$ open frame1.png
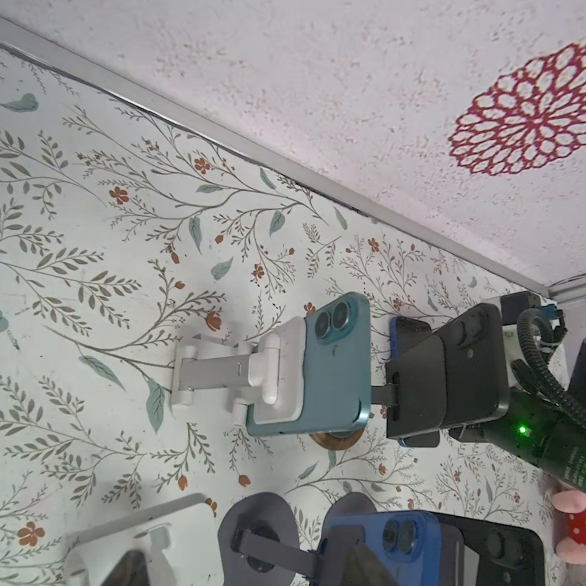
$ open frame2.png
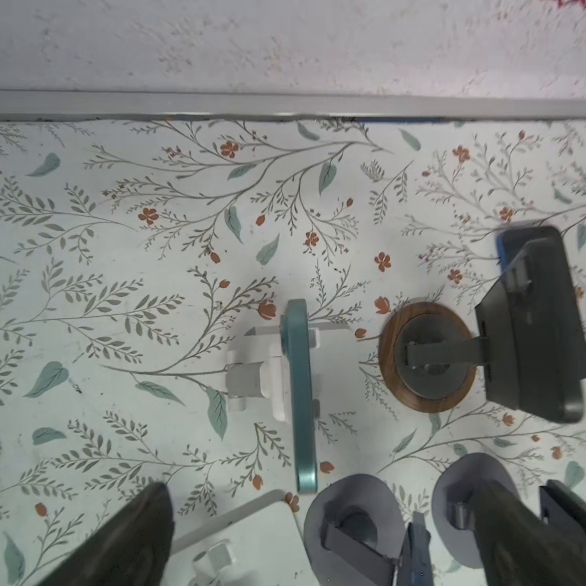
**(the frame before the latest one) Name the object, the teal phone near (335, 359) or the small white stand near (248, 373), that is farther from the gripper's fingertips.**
small white stand

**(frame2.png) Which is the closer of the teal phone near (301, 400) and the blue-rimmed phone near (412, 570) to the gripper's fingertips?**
teal phone

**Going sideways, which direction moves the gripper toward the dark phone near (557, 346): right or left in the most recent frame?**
right

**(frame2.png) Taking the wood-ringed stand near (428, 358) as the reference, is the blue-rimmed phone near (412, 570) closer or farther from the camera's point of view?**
closer

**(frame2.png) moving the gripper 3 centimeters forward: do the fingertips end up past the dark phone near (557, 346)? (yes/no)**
no

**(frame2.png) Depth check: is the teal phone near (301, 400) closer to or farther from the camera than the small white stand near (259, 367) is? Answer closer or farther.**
closer

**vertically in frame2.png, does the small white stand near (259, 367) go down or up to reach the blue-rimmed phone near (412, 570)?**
down

